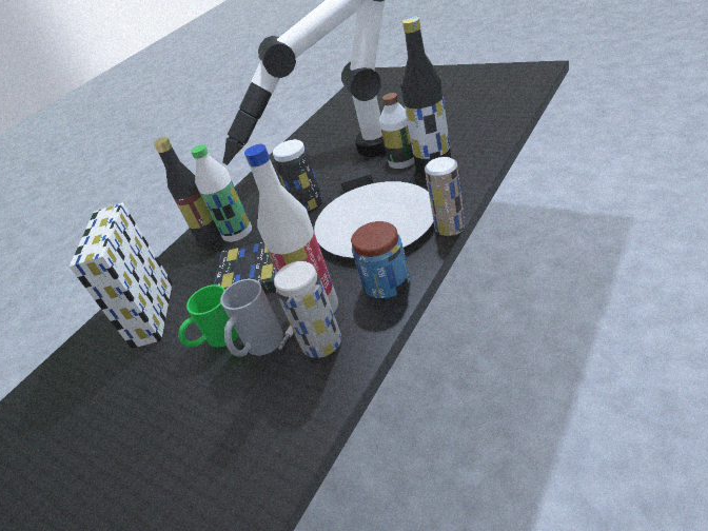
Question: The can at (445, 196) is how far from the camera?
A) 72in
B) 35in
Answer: B

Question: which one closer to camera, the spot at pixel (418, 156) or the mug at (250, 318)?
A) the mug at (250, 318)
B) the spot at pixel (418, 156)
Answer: A

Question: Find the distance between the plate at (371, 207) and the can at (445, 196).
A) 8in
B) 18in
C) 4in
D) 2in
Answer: A

